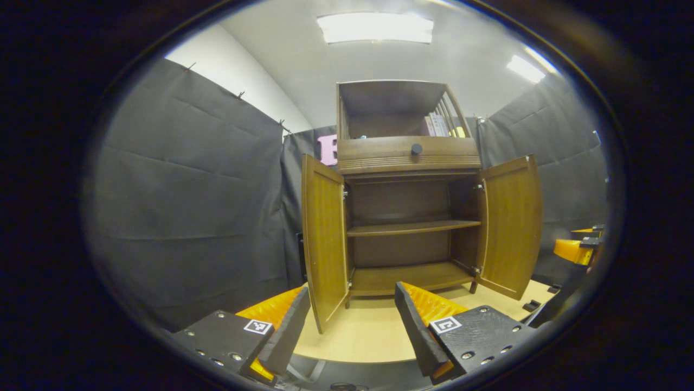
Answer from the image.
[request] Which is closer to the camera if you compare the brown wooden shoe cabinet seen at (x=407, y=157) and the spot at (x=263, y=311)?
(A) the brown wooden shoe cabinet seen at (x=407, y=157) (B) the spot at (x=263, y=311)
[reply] (B) the spot at (x=263, y=311)
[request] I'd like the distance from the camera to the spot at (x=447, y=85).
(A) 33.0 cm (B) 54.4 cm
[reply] (B) 54.4 cm
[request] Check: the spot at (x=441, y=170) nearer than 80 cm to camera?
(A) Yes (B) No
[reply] (A) Yes
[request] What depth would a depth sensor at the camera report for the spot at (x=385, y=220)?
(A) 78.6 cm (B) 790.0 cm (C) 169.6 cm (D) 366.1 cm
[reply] (A) 78.6 cm
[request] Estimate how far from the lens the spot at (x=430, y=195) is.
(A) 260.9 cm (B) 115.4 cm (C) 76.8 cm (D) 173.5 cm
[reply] (C) 76.8 cm
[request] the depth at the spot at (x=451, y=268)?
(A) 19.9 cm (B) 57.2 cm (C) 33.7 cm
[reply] (B) 57.2 cm
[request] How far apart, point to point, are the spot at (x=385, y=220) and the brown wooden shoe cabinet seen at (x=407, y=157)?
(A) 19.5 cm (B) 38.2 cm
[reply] (B) 38.2 cm
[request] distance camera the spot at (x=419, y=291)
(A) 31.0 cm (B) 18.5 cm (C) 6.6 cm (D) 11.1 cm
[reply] (D) 11.1 cm
